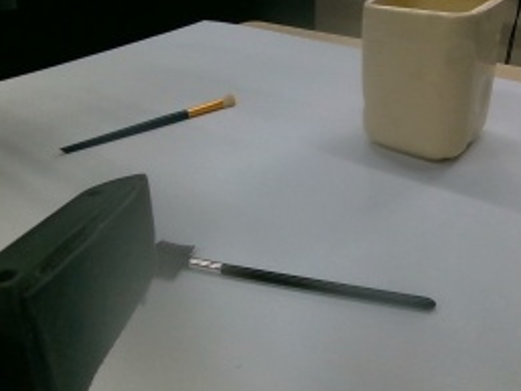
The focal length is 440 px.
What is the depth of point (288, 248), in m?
0.26
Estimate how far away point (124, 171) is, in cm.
33.8
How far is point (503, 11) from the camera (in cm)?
31.2
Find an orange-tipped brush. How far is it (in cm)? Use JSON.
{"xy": [146, 124], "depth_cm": 39.9}
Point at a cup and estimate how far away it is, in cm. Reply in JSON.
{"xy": [426, 69], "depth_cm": 29.2}
